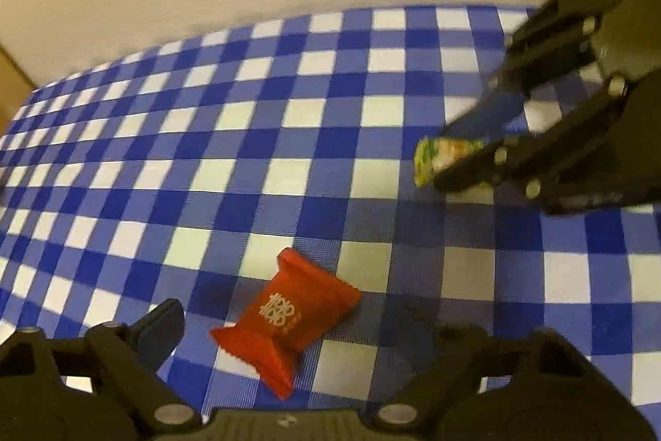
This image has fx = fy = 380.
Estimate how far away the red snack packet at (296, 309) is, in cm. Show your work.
Real size ~ 5.8 cm
Endpoints: (250, 363), (328, 273)
Size in pixels = sqrt((328 - 250)**2 + (363 - 273)**2) = 119 px
Depth = focal length * real size / size in pixels = 380 * 5.8 / 119 = 18.5 cm
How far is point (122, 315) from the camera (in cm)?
22.8
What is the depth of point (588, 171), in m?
0.099
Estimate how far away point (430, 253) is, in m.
0.188
